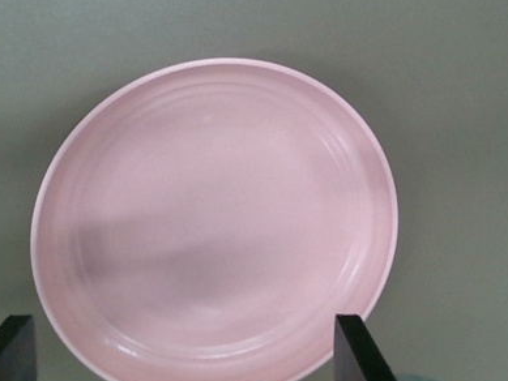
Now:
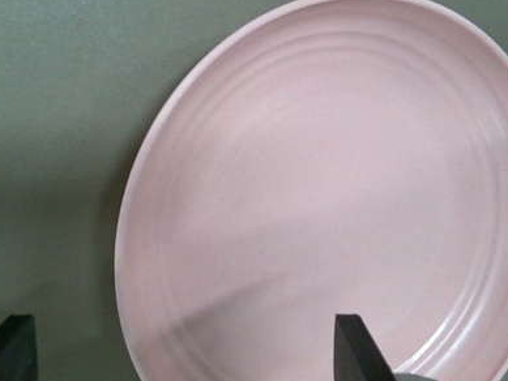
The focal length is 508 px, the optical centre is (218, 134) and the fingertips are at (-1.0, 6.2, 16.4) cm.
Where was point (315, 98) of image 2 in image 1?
[202, 120]
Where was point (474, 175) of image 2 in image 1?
[333, 184]
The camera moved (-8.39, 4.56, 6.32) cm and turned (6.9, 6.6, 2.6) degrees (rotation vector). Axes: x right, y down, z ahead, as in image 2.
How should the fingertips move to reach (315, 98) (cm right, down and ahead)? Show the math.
Match in image 1: (202, 120)
Lens distortion: small
Without the rotation = (202, 120) rotated by (-6.9, -6.6, -2.6) degrees = (143, 184)
Disparity in x = 143 - 315 = -172 px
Pixels from centre = 143 - 218 = -75 px
Depth = (focal length * move right - pixels from centre * move ahead) / disparity = (508 * (-8.39) - (-75) * 6.32) / (-172) = (-4262.12 - (-474)) / (-172) = -3788.12 / (-172) = 22.0 cm
Right of the camera = (x - centre x) * depth / focal length = (315 - 218) * 22.0 / 508 = 4.2 cm
Down from the camera = (y - centre y) * depth / focal length = (98 - 134) * 22.0 / 508 = -1.6 cm
From the fingertips = (right, down, depth) - fingertips = (4.2, -1.6, 22.0) - (-1.0, 6.2, 16.4) = (5.2, -7.8, 5.6) cm
Would closing now pinch that exact spot? no
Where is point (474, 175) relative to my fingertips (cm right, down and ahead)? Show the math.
Match in image 1: (333, 184)
Lens distortion: small
Without the rotation = (333, 184) rotated by (-6.9, -6.6, -2.6) degrees = (278, 241)
Disparity in x = 278 - 474 = -196 px
Pixels from centre = 278 - 218 = 60 px
Depth = (focal length * move right - pixels from centre * move ahead) / disparity = (508 * (-8.39) - 60 * 6.32) / (-196) = (-4262.12 - 379.2) / (-196) = -4641.32 / (-196) = 23.7 cm
Right of the camera ~ 12.1 cm
Down from the camera ~ 1.9 cm
From the fingertips = (right, down, depth) - fingertips = (12.1, 1.9, 23.7) - (-1.0, 6.2, 16.4) = (13.1, -4.3, 7.3) cm
Would closing now pinch that exact spot? no
